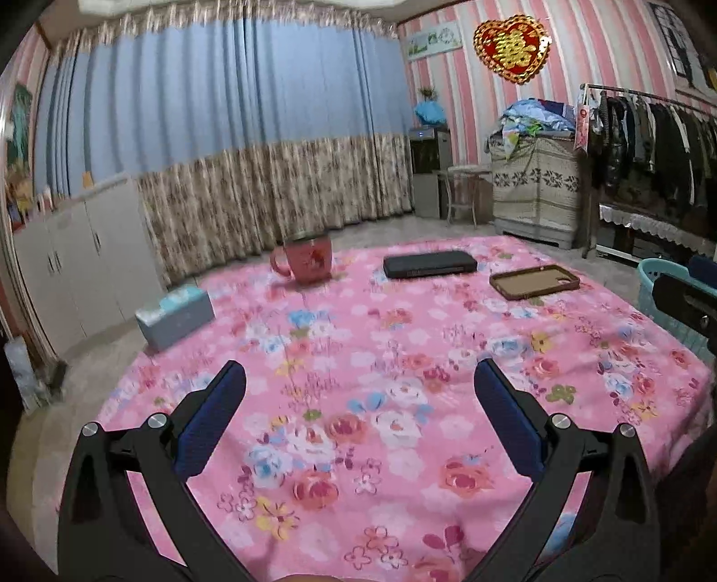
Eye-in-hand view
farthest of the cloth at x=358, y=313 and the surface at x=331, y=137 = surface at x=331, y=137
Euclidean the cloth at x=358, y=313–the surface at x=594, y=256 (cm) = 220.2
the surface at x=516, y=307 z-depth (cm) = 31.9
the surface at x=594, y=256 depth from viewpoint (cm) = 156.6
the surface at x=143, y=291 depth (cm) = 136.9
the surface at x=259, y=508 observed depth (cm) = 13.1
